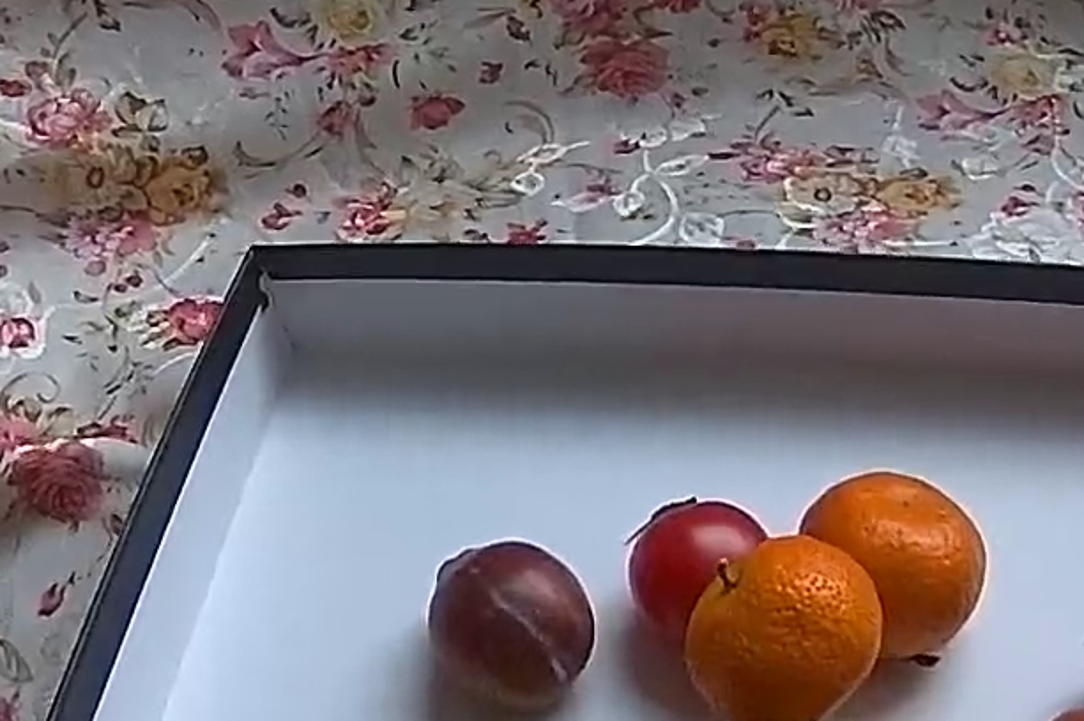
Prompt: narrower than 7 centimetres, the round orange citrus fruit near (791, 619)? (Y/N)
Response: Y

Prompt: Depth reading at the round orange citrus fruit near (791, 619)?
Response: 24.6 centimetres

